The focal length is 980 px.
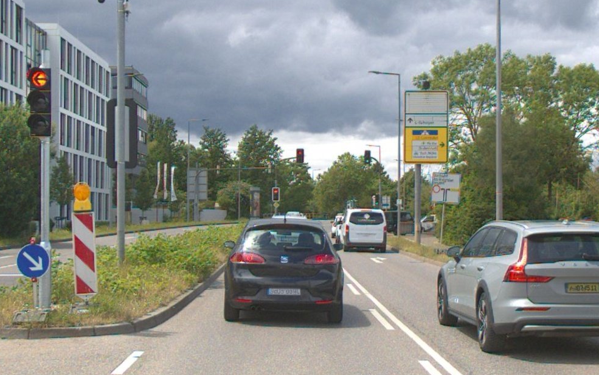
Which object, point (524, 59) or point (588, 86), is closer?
point (588, 86)

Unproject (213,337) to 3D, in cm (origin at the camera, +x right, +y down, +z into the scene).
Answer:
(-108, 179, 1230)

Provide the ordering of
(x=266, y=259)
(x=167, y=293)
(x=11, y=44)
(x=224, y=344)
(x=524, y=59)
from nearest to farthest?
1. (x=224, y=344)
2. (x=266, y=259)
3. (x=167, y=293)
4. (x=524, y=59)
5. (x=11, y=44)

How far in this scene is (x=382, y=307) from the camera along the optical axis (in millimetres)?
16723

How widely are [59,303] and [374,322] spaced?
15.1 feet

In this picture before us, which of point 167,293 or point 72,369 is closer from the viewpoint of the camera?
point 72,369

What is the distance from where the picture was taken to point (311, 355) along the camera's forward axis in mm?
10887

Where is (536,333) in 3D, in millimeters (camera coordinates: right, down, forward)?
(2573, 1515, 10625)

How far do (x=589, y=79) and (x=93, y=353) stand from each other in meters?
58.3

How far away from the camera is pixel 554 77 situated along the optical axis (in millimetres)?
67948

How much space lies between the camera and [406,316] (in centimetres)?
1514

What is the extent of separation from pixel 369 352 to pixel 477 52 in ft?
191

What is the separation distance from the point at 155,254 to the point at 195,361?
9773 millimetres

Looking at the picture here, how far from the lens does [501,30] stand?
28268 mm

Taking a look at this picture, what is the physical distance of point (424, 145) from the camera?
4931 centimetres

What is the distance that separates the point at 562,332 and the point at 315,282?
3.93m

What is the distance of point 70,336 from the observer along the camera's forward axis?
38.8ft

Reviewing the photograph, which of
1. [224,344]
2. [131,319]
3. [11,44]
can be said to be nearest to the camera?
[224,344]

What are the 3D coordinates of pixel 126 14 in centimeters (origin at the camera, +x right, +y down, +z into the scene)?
(-363, -346, 2070)

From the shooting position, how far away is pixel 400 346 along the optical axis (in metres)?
11.7

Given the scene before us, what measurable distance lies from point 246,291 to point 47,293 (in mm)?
2637

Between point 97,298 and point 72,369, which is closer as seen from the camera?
point 72,369

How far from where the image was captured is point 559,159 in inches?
2669
